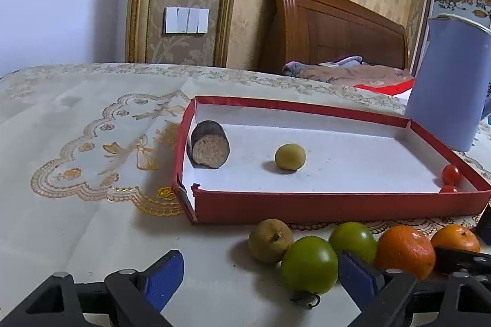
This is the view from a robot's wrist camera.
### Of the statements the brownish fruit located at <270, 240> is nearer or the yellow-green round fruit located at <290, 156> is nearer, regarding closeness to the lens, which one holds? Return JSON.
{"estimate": "the brownish fruit is nearer"}

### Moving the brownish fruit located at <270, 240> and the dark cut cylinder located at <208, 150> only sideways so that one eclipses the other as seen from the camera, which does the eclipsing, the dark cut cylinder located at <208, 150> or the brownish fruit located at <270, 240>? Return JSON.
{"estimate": "the brownish fruit"}

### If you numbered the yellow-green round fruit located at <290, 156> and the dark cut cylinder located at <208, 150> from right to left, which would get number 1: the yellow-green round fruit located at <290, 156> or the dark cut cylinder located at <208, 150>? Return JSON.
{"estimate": "the yellow-green round fruit"}

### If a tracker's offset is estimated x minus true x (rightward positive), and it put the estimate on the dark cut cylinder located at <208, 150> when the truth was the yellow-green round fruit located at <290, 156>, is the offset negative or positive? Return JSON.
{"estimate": "negative"}

